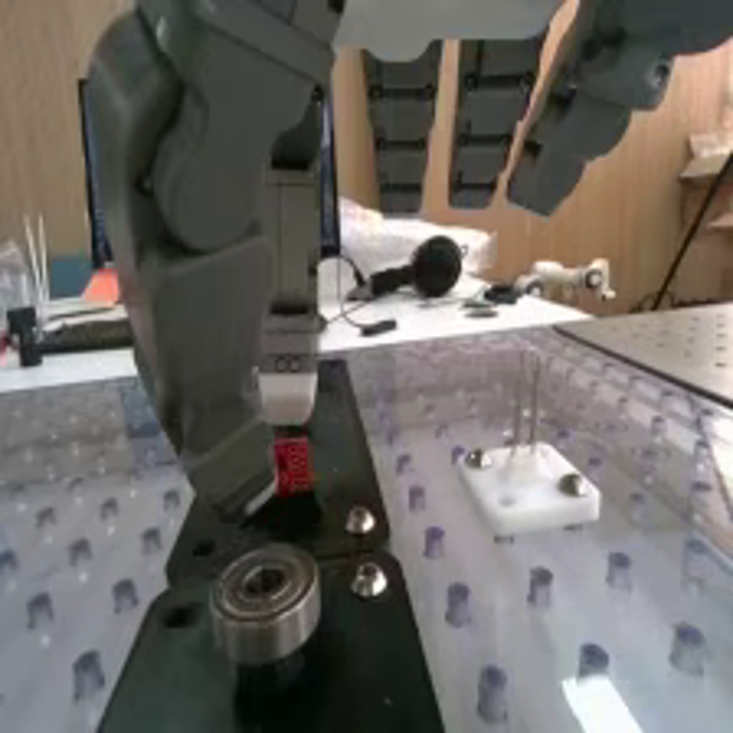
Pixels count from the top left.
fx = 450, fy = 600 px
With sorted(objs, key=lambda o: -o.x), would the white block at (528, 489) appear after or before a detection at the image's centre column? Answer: Before.
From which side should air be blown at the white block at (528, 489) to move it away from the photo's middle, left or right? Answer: Left.
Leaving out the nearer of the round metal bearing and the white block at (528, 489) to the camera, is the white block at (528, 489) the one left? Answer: Yes.
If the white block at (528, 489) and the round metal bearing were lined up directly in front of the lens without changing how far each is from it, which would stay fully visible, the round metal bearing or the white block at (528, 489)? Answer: The round metal bearing.
